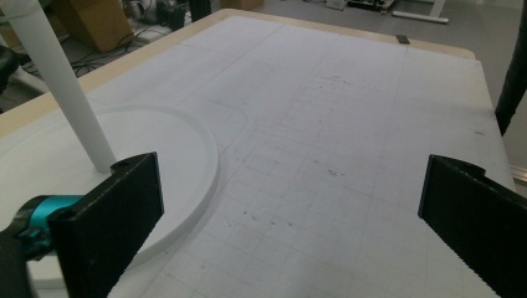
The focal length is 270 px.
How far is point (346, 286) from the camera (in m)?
0.188
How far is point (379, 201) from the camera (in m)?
0.242
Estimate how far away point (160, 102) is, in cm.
35.0
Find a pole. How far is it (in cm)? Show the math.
Position in the image: (68, 106)
Endpoints: (49, 89), (75, 75)
Apparent size = sqrt((75 - 49)^2 + (89 - 75)^2) = 30 px
True size: about 2.0 cm
Distance = focal length * true size / apparent size = 270 * 2.0 / 30 = 18.0 cm
